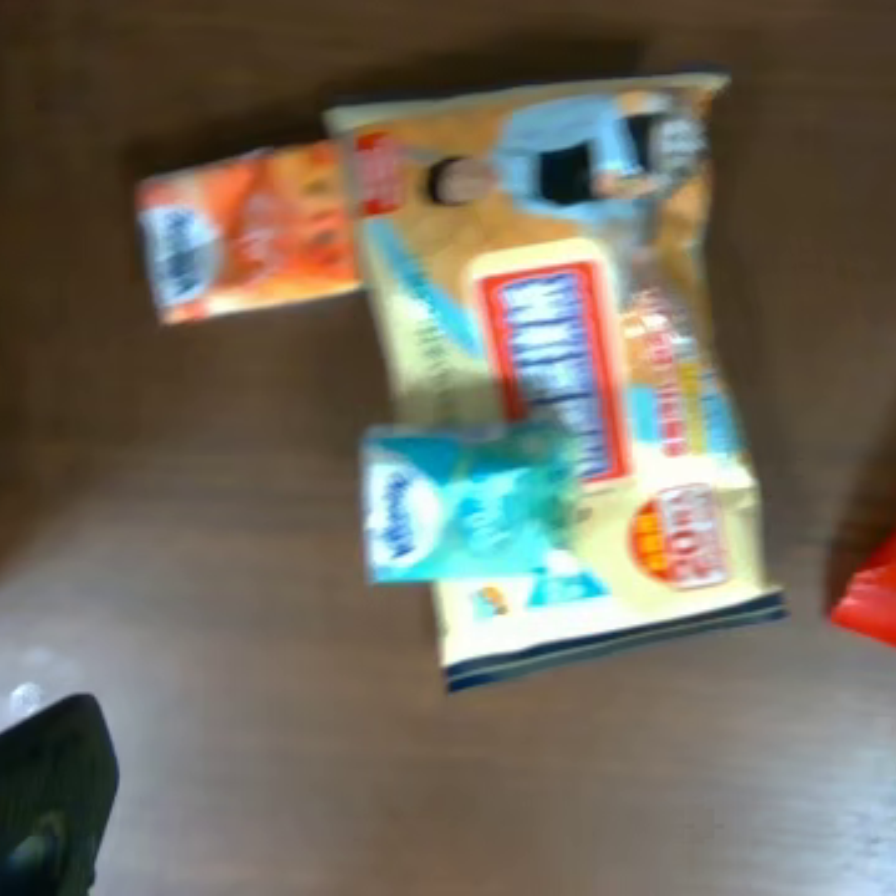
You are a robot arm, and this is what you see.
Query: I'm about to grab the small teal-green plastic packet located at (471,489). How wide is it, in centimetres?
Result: Close to 5.1 centimetres.
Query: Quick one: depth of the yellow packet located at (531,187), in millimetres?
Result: Estimated at 269 millimetres.
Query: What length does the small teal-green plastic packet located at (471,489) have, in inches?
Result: around 2.8 inches
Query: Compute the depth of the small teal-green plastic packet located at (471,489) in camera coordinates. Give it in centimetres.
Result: The camera is 27.2 centimetres from the small teal-green plastic packet located at (471,489).
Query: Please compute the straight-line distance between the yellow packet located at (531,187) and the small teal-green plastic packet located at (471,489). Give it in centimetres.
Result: It comes to 10.2 centimetres.
